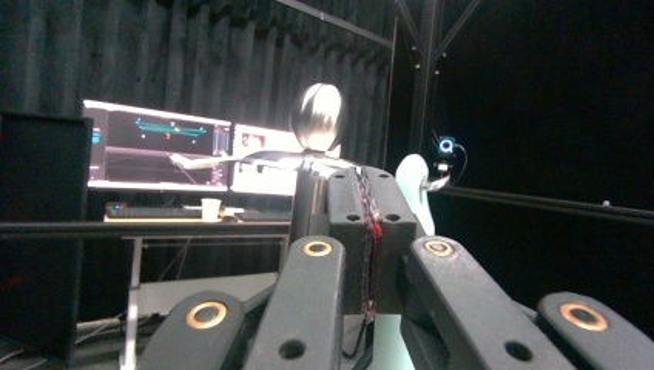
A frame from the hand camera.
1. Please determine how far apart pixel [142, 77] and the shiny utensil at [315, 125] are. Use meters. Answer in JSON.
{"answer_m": 1.87}
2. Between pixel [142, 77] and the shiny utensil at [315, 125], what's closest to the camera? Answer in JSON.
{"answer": "shiny utensil at [315, 125]"}
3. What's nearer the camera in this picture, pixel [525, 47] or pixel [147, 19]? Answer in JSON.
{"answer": "pixel [525, 47]"}
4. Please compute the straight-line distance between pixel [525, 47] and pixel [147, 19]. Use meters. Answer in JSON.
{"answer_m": 1.74}
